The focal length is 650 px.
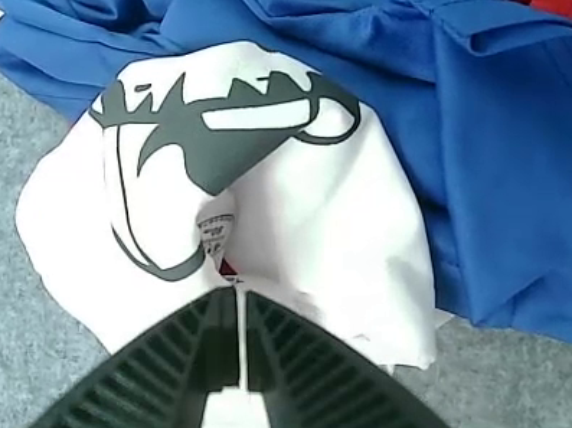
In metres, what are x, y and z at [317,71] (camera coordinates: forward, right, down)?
(0.208, 0.010, -0.046)

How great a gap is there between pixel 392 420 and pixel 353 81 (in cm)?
15.5

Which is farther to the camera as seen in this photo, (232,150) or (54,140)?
(54,140)

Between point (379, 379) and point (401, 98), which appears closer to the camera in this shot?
point (379, 379)

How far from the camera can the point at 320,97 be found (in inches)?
7.51

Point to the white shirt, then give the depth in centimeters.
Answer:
[293,222], 22.2 centimeters

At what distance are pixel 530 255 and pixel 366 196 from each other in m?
0.06

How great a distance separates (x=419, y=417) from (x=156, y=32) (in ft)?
0.71

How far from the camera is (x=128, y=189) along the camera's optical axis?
0.21m

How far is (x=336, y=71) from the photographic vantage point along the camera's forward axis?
0.754ft

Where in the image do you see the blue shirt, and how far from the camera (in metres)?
[422, 36], 0.223 metres

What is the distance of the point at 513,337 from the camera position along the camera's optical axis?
0.26m

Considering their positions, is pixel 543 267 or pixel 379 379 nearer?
pixel 379 379

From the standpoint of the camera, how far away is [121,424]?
94 millimetres

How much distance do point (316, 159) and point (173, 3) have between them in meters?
0.09

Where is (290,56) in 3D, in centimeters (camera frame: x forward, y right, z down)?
(22.9, 0.2, -5.6)

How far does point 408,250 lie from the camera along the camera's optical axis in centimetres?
22.5

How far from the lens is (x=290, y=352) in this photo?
0.367 feet

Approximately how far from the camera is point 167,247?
18.8cm
